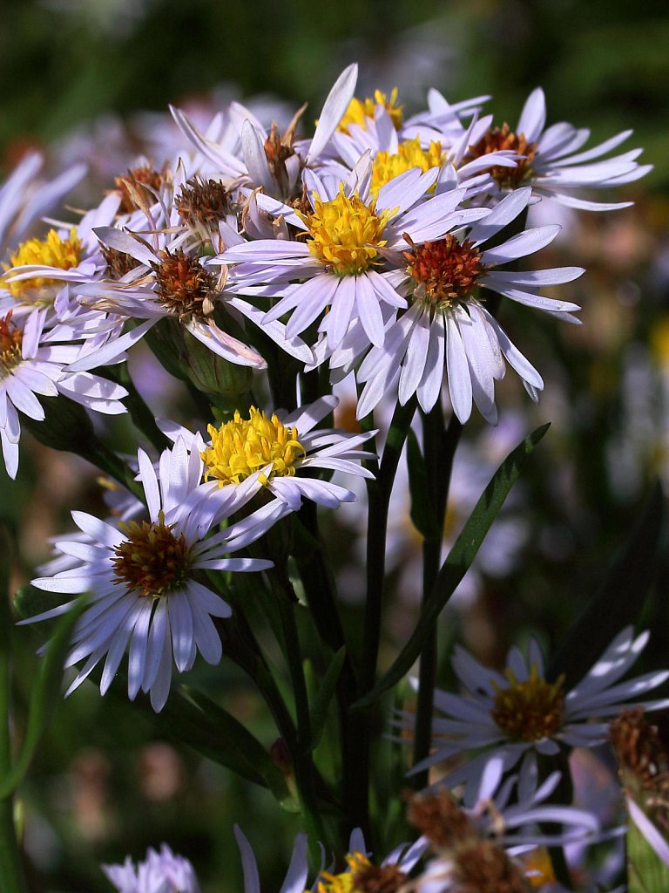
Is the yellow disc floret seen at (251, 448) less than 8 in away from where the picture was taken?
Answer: Yes
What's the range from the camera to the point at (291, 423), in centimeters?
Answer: 16 cm
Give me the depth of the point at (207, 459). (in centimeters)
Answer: 15 cm
